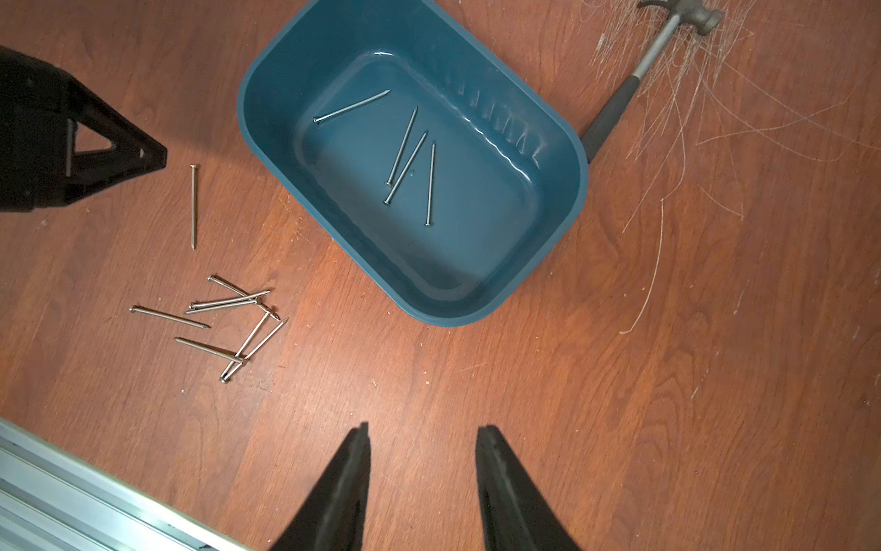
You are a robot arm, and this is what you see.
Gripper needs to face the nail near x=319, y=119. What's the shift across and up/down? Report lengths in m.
left by 0.103m / up by 0.079m
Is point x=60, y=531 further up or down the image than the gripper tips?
down
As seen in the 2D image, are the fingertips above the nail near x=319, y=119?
no
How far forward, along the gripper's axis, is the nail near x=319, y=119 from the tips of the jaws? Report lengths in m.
0.246m
